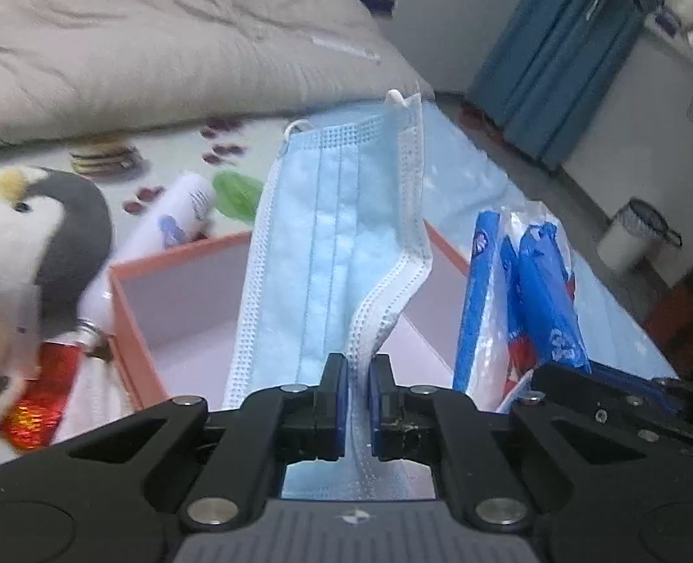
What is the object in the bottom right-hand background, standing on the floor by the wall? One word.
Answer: Bin
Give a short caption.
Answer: A robot gripper holds a light blue face mask over an open box.
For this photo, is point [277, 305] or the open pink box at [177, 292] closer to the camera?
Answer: point [277, 305]
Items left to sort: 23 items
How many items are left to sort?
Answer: 23 items
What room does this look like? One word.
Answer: Bedroom
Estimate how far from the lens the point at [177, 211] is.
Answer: roughly 47.8 cm
